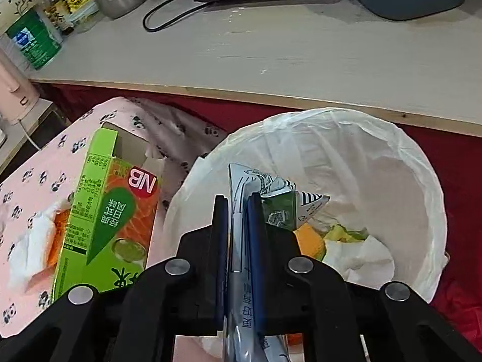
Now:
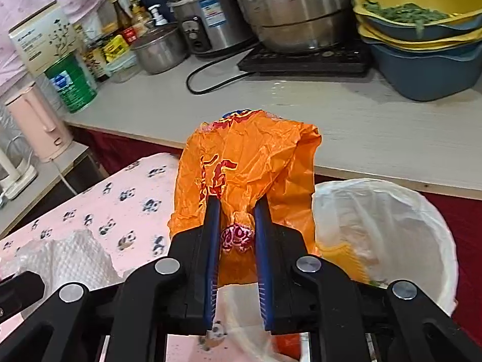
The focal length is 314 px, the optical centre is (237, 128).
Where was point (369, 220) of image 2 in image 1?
[339, 159]
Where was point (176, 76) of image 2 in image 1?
[135, 17]
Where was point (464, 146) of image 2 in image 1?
[451, 69]
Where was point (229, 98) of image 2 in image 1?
[185, 32]
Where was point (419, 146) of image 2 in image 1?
[395, 69]
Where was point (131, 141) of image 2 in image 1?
[94, 90]
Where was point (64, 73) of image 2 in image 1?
[25, 30]
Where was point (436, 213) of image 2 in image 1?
[418, 150]
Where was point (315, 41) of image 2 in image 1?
out of view
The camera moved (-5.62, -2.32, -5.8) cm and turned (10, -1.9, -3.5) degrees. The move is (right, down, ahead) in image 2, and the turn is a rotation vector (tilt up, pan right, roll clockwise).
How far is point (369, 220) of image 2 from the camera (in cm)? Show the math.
Same point in image 1: (339, 159)
Lens distortion: too large to triangulate
Depth ~ 38.1 cm
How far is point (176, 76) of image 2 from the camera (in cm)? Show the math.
Same point in image 1: (135, 17)
Lens distortion: too large to triangulate
Depth ~ 86.8 cm
